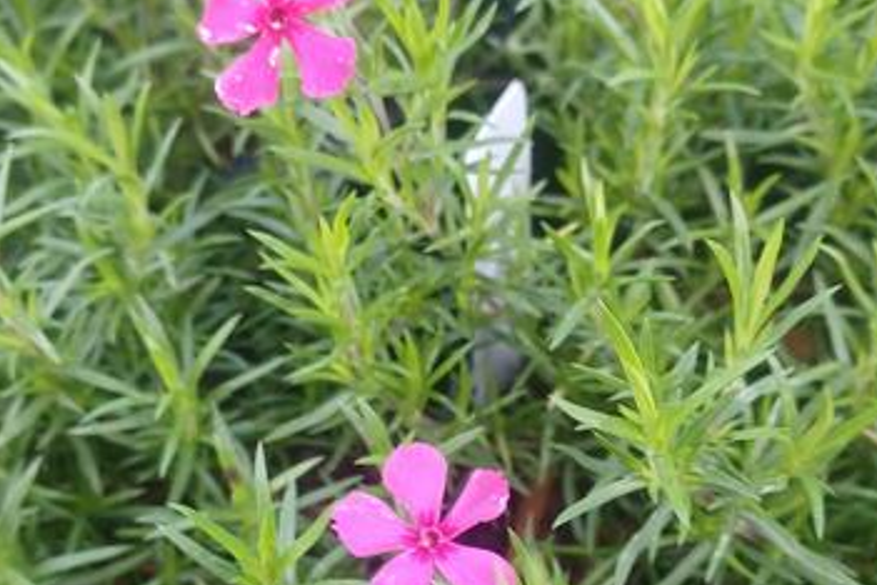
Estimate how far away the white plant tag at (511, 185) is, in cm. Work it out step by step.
Edges: (499, 95), (497, 392)
Real size ~ 4.7 cm
Size in pixels = sqrt((499 - 497)**2 + (392 - 95)**2) = 297 px
Focal length ~ 1360 px
Distance = focal length * real size / size in pixels = 1360 * 4.7 / 297 = 21.5 cm
